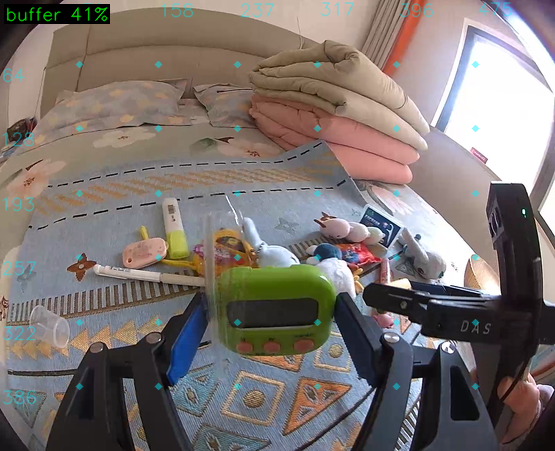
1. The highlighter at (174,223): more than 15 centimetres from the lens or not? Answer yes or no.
Yes
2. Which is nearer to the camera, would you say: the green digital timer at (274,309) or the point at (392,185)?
The green digital timer at (274,309)
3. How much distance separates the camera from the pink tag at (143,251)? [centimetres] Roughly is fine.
21 centimetres
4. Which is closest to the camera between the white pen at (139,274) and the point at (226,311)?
The point at (226,311)
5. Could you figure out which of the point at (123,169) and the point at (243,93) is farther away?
The point at (243,93)
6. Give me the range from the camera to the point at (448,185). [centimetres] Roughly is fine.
105 centimetres
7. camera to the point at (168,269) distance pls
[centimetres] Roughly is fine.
22 centimetres
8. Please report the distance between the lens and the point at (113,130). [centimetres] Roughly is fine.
49 centimetres
